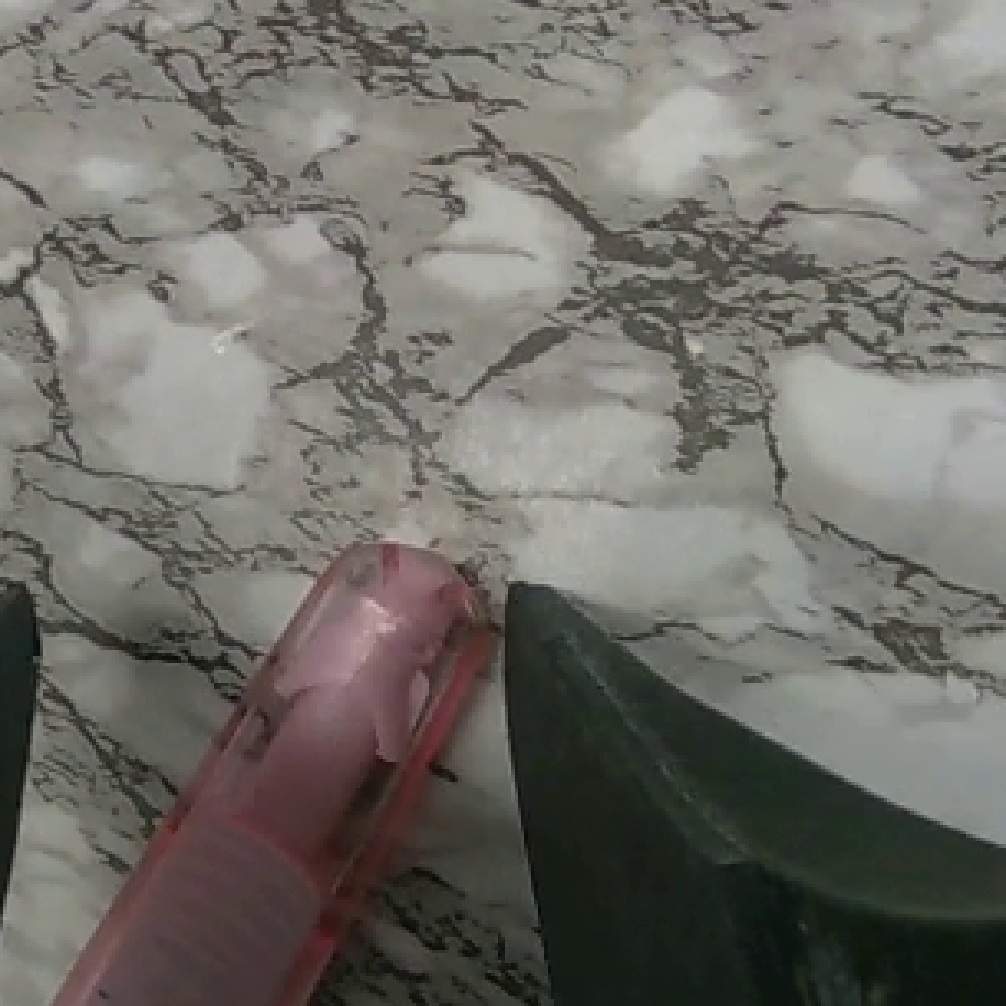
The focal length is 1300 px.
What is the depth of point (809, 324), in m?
0.147
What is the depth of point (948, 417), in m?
0.142
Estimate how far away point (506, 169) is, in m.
0.159
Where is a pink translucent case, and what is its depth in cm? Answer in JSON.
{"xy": [242, 938], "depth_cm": 14.5}
